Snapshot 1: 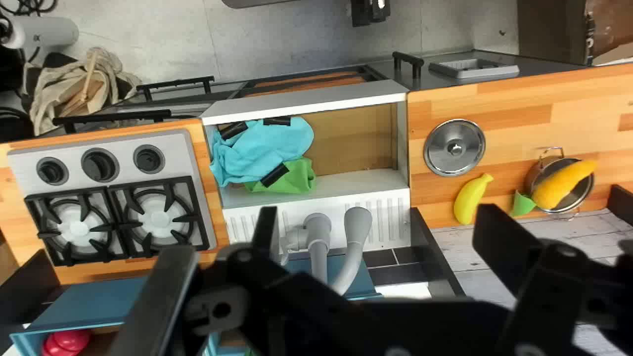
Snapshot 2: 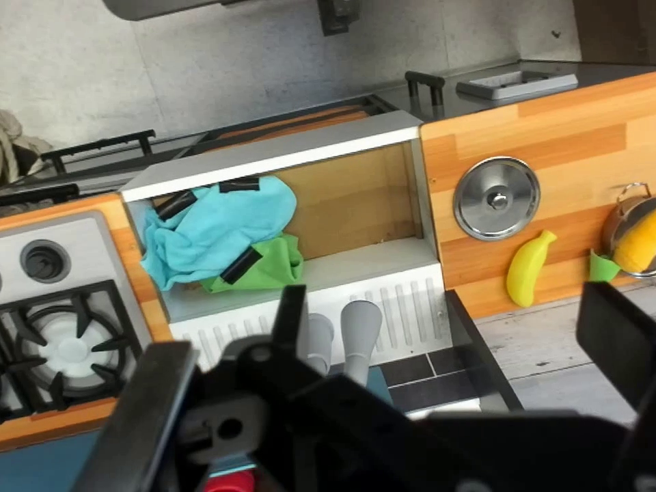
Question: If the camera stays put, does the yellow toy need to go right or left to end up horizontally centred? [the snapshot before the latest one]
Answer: Left

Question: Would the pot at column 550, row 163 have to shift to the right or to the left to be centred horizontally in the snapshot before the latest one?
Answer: Left

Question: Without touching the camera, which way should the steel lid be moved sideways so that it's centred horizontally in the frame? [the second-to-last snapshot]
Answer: Left

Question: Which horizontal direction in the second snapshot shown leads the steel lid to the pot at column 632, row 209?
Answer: Right

